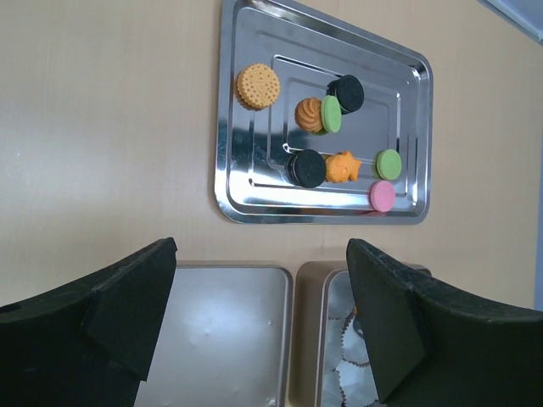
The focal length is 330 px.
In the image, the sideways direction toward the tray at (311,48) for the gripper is right.
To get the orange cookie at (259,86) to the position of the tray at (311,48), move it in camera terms 6.3 centimetres to the right, 6.6 centimetres up and 5.0 centimetres forward.
